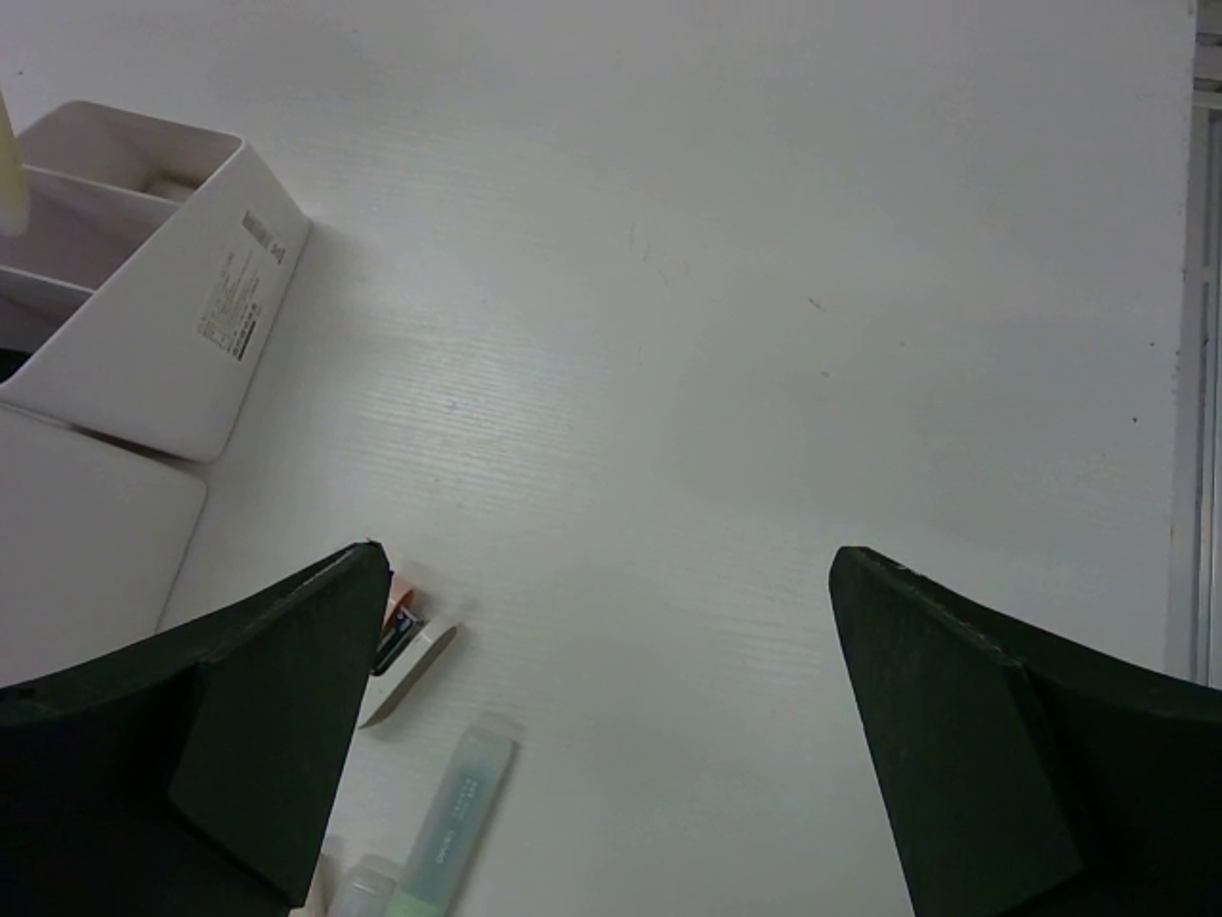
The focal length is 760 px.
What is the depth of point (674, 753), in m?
0.337
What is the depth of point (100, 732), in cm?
6.8
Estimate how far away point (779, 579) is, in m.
0.351
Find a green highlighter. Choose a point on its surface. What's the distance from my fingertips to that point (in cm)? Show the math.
Where the fingertips would meet: at (604, 561), depth ≈ 14.9 cm
Green highlighter: at (461, 810), depth ≈ 32.5 cm
Forward = object depth - fingertip depth = 32.5 - 14.9 = 17.6 cm
Right of the fingertips ≈ -6.2 cm
Down from the fingertips ≈ 13.4 cm
Distance = sqrt(forward^2 + right^2 + down^2) = sqrt(17.6^2 + (-6.2)^2 + 13.4^2) = 23.0 cm
